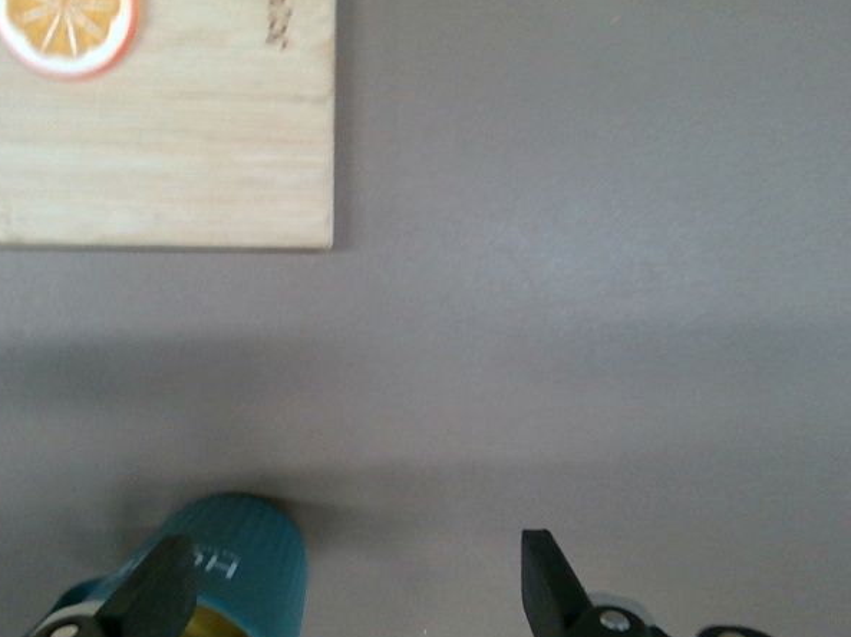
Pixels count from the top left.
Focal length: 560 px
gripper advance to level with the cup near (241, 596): 0.7 inches.
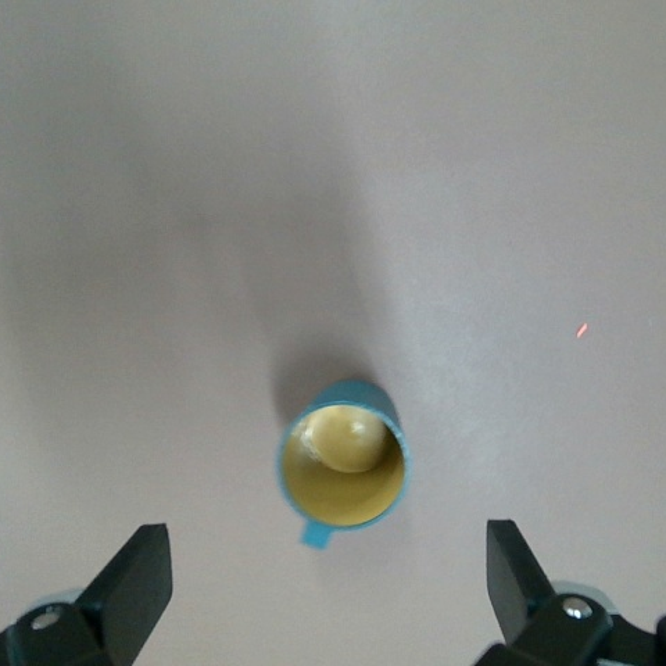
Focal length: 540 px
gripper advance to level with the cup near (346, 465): 9.5 inches.
